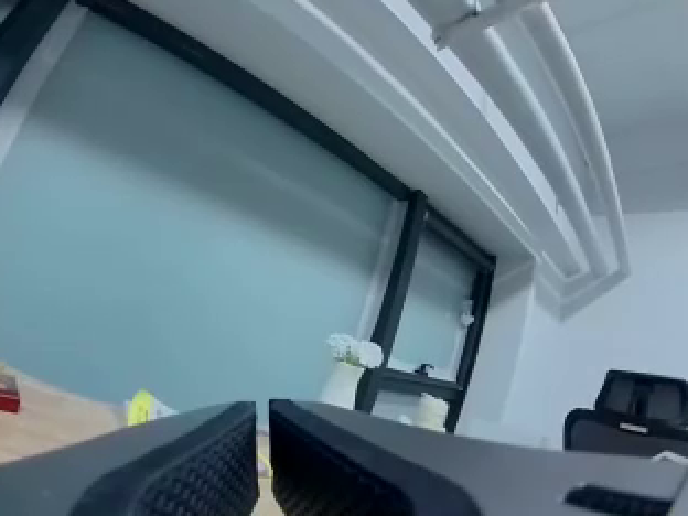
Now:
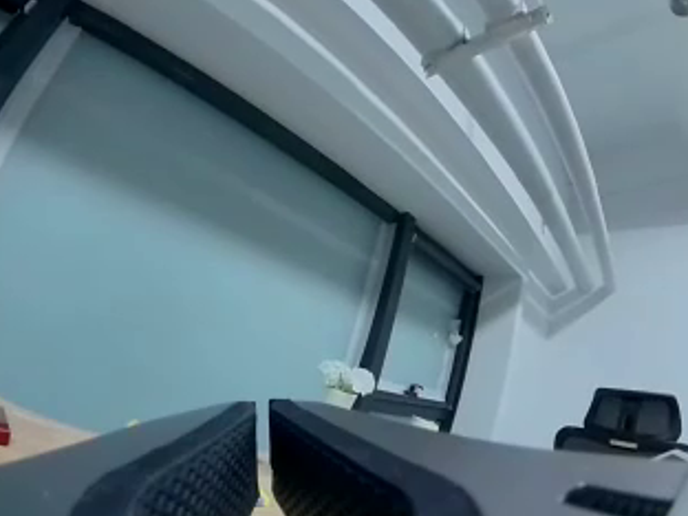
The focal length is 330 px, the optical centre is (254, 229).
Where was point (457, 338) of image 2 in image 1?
[469, 318]
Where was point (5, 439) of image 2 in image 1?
[14, 407]
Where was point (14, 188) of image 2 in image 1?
[25, 167]
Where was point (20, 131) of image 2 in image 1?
[30, 110]
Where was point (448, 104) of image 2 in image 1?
[460, 79]
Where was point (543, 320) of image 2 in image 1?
[556, 303]
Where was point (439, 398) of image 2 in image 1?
[450, 378]
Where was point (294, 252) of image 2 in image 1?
[304, 229]
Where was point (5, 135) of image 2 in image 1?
[15, 115]
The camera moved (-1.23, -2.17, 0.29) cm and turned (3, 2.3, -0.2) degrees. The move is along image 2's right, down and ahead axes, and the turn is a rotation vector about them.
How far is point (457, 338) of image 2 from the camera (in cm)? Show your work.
Match in image 1: (469, 318)
Lens distortion: too large to triangulate
Estimated depth ≈ 171.7 cm
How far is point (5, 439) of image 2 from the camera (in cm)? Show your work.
Match in image 1: (14, 407)
Lens distortion: too large to triangulate
Estimated depth ≈ 36.1 cm
